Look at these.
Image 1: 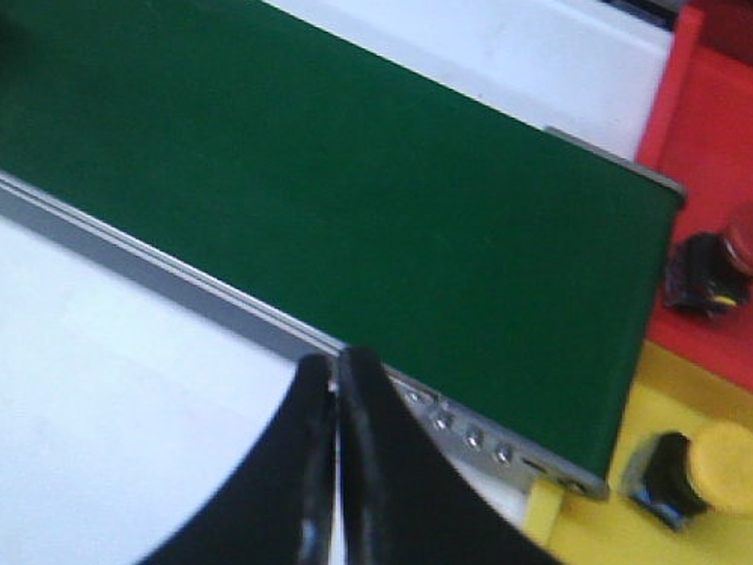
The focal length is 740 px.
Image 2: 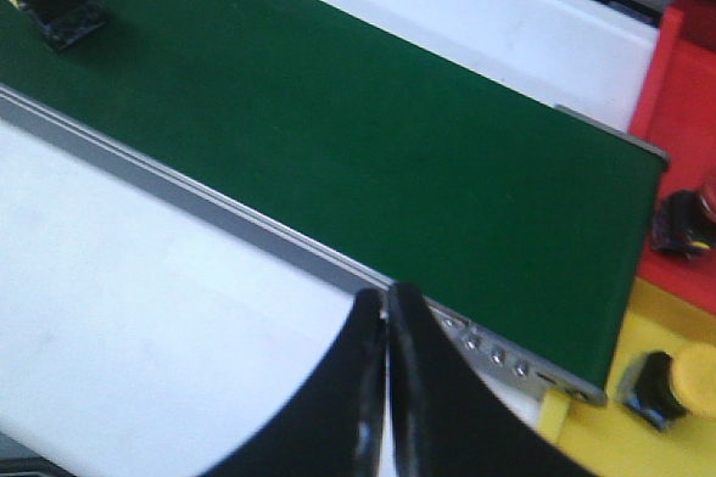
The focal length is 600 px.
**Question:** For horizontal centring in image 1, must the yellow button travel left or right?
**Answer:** Left.

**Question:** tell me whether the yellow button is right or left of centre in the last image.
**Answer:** Right.

